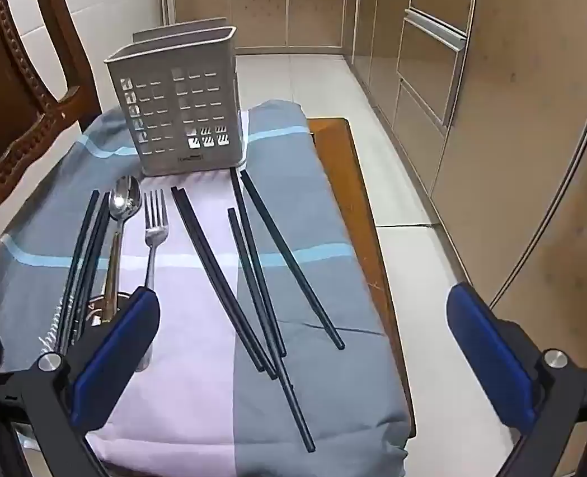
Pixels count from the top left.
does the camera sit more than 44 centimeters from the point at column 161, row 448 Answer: Nope.
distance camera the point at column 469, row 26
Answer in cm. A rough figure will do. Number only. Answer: 58
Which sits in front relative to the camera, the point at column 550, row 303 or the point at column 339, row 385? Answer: point at column 339, row 385
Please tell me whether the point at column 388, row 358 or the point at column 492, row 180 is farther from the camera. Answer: point at column 492, row 180
